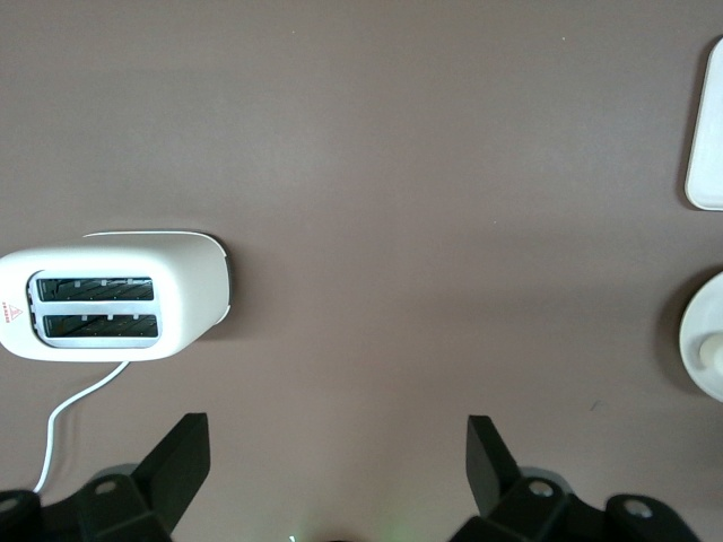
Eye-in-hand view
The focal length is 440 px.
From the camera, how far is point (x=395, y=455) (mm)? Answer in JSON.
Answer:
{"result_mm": 673}
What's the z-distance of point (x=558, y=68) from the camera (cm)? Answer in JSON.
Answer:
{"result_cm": 55.6}
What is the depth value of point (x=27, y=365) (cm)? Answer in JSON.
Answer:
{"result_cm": 65.9}
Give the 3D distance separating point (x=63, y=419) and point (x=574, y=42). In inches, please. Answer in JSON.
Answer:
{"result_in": 35.8}
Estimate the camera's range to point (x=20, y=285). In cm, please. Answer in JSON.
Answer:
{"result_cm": 46.6}
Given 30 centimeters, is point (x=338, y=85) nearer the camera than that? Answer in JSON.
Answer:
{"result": false}
